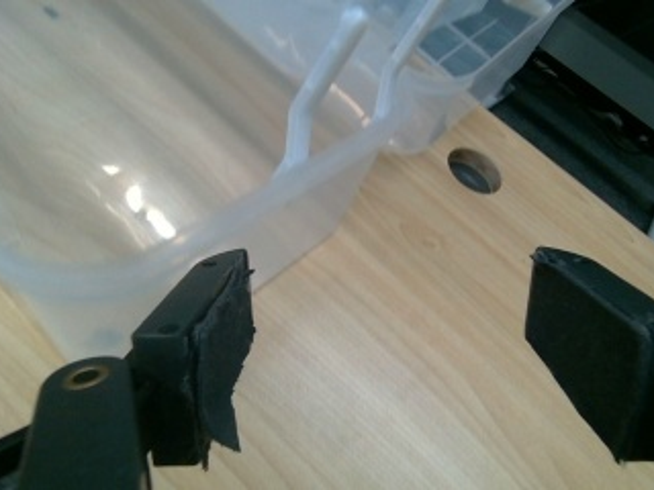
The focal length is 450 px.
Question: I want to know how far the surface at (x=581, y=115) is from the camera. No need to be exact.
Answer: 172 centimeters

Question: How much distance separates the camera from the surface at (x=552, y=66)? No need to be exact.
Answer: 166 centimeters

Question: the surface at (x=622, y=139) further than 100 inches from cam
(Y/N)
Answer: N

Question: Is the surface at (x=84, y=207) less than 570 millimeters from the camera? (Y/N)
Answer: Y

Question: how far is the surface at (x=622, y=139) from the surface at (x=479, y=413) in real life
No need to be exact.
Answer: 188 centimeters

